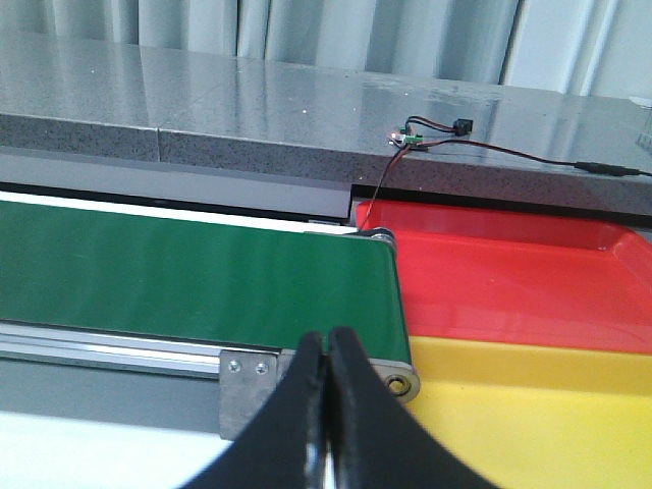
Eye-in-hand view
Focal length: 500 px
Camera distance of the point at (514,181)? 0.56 m.
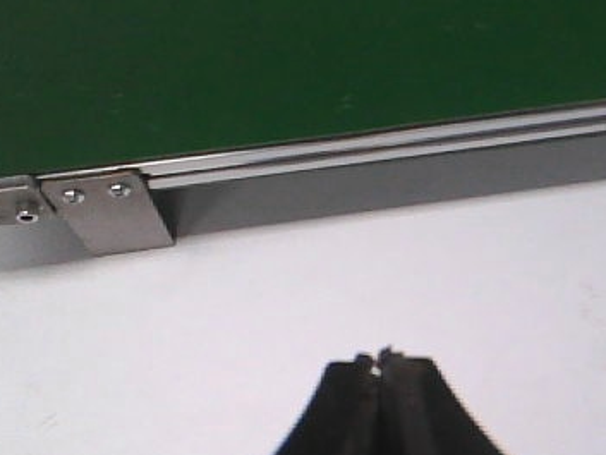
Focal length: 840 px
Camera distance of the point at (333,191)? 0.37 m.
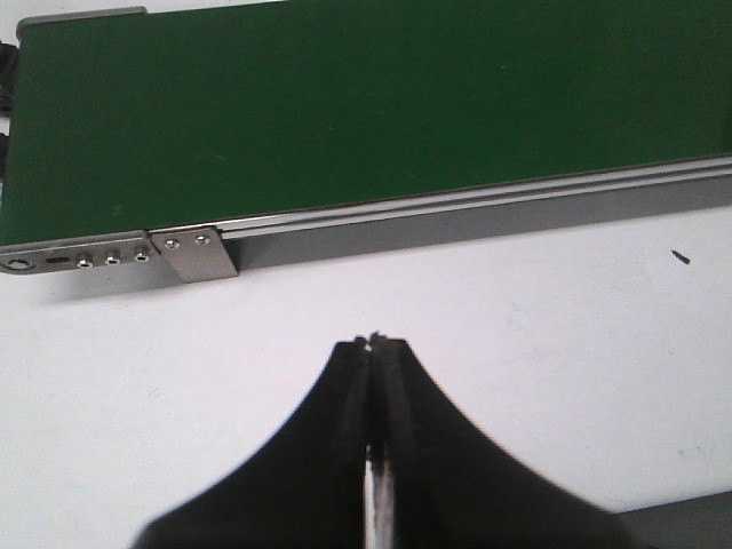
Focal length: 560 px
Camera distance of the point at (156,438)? 0.32 m.
